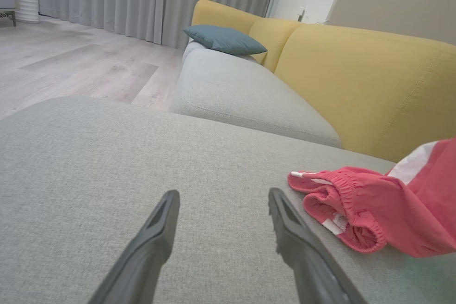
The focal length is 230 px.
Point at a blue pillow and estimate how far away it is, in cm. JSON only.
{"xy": [225, 40], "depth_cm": 155.2}
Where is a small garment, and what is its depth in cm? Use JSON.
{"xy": [424, 226], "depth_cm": 21.0}
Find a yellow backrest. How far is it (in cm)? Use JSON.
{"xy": [396, 87], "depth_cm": 63.0}
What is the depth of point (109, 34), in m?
2.97
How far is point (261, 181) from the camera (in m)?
0.30
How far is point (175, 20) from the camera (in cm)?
318.9
